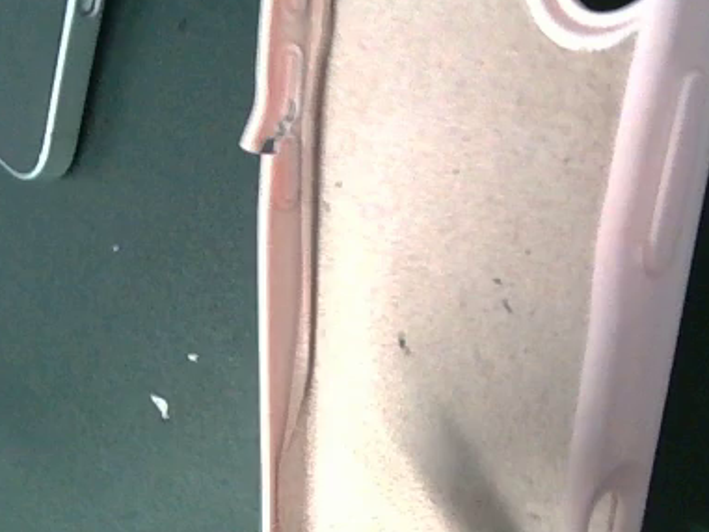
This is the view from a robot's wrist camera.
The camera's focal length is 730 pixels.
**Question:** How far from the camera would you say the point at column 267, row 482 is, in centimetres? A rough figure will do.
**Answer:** 14

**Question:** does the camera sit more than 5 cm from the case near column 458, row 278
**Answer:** Yes

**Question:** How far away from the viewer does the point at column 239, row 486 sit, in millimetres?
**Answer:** 154

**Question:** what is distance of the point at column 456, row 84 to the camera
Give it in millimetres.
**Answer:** 102

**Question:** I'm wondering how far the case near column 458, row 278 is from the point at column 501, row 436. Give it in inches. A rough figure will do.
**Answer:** 1

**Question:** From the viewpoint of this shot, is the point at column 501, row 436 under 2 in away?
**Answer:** No

